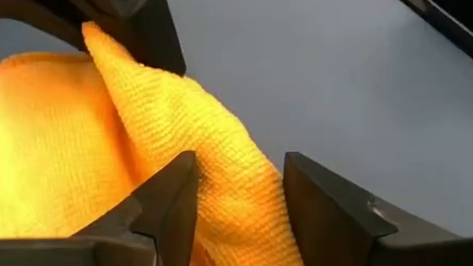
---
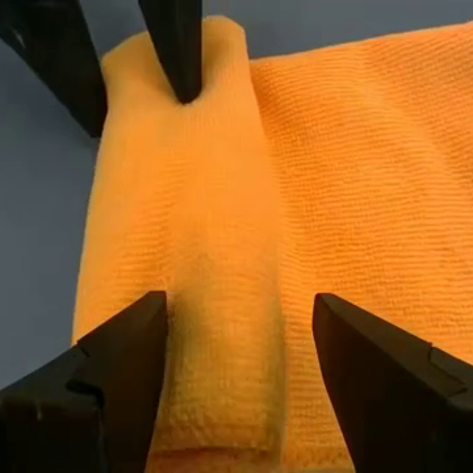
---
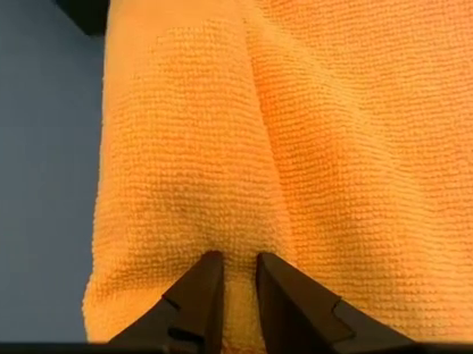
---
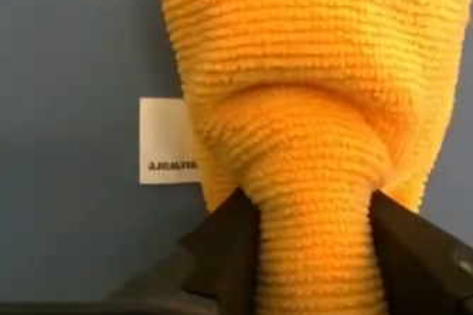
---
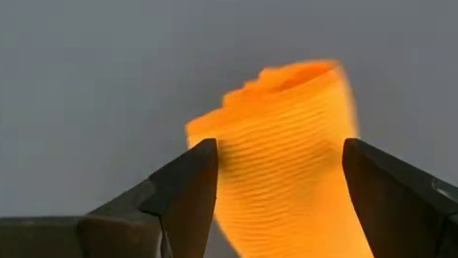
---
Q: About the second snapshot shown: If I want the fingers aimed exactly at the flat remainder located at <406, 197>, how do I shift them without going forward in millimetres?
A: Move 62 millimeters right and 17 millimeters up to align with the flat remainder located at <406, 197>.
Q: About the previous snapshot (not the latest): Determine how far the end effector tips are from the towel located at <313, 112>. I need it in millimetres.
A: Something like 33 millimeters.
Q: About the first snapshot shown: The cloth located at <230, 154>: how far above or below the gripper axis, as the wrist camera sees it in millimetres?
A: Moving 6 millimeters up aligns it.
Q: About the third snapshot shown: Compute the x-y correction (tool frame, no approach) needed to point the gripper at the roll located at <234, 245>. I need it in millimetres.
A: Shift it 1 millimeter left and 8 millimeters up.
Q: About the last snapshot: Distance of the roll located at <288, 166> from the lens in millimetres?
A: Estimated at 104 millimeters.
